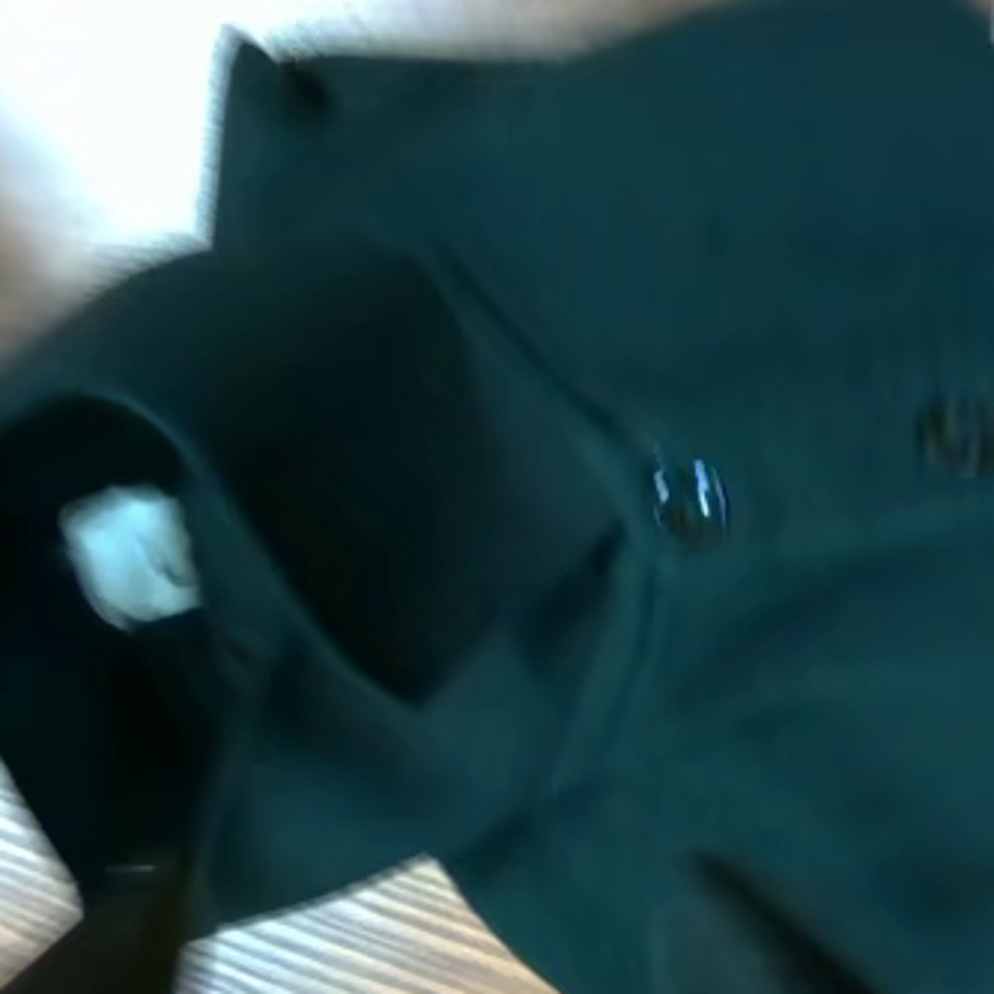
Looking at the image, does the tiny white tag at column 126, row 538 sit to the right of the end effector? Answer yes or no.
No.
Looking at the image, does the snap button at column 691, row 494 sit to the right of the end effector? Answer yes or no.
Yes.
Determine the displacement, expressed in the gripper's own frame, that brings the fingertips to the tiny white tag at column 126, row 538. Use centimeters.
Move 9.0 cm to the left, 4.0 cm down and 16.7 cm forward.
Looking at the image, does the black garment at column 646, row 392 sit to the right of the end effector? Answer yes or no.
Yes.
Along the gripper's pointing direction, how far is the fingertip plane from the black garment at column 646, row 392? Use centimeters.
Estimated 12.8 cm.
